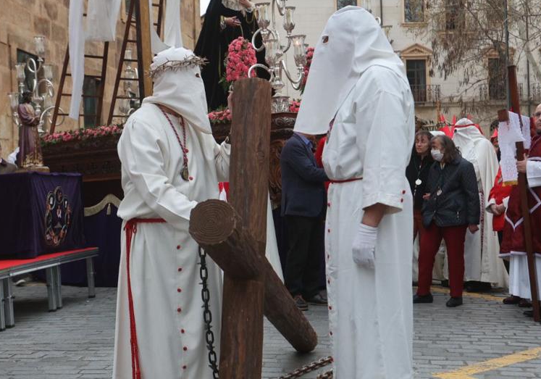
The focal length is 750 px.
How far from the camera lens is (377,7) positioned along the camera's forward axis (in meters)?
50.7

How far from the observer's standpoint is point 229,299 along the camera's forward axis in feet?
11.9

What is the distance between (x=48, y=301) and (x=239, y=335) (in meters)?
5.95

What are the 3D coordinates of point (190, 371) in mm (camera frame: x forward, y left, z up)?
(3892, 424, -960)

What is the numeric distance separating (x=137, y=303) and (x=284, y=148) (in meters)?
4.66

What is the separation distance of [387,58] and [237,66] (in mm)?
5366

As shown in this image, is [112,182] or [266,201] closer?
[266,201]

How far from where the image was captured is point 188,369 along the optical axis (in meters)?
3.89

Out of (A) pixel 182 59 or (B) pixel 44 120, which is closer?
(A) pixel 182 59

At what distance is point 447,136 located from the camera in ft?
28.9

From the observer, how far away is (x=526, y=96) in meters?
49.5

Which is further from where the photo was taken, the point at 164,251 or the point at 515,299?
the point at 515,299

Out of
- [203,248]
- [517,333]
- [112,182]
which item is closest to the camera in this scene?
[203,248]

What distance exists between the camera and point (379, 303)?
3714 mm

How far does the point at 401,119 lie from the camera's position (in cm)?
373

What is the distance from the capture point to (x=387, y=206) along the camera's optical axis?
3585 mm

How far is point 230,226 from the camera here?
3191 mm

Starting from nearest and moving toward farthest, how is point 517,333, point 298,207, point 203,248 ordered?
1. point 203,248
2. point 517,333
3. point 298,207

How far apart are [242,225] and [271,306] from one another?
171 centimetres

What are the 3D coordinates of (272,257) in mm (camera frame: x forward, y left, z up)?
(7602, -20, -693)

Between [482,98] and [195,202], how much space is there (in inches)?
1810

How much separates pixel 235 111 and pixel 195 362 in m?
1.33

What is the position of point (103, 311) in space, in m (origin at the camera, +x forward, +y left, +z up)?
(8.41, 1.92, -1.40)
